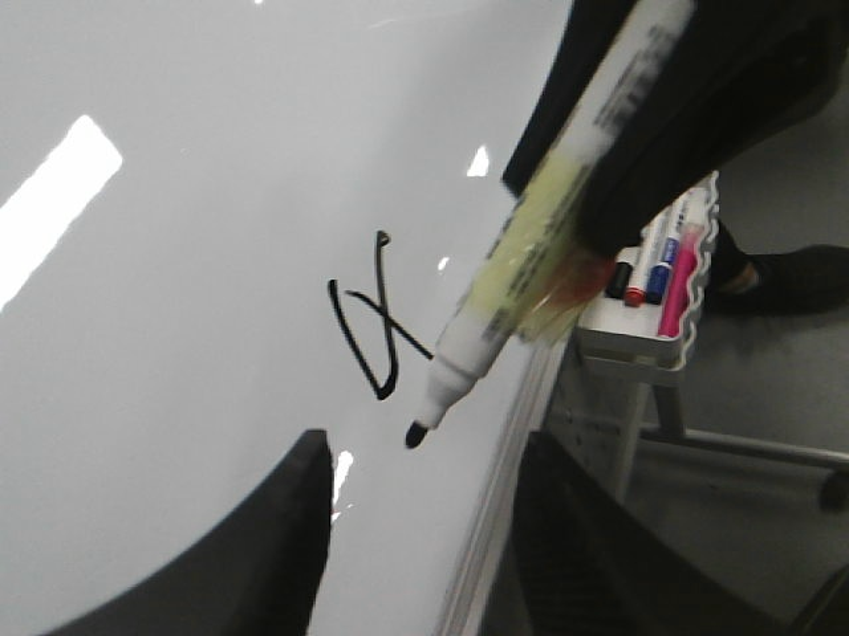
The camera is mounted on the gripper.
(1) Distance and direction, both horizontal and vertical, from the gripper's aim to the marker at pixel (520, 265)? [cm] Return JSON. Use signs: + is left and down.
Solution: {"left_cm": -2.5, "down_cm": -2.1}
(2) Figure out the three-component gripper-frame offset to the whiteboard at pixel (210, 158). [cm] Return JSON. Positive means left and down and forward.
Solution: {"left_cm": 10.6, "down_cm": -1.8, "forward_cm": 24.3}
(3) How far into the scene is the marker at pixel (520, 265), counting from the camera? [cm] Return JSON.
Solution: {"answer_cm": 16.3}
